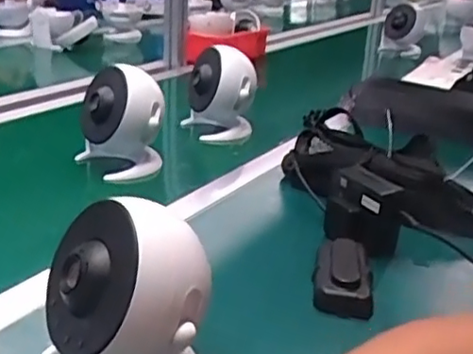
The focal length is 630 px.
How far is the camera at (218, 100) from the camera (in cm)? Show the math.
Edges: (218, 44), (218, 144)
Actual size ≈ 15.9 cm
Size in the image = 144 − 44 = 100 px
Distance from the camera = focal length × actual size / size in the image = 630 × 15.9 / 100 = 100.2 cm
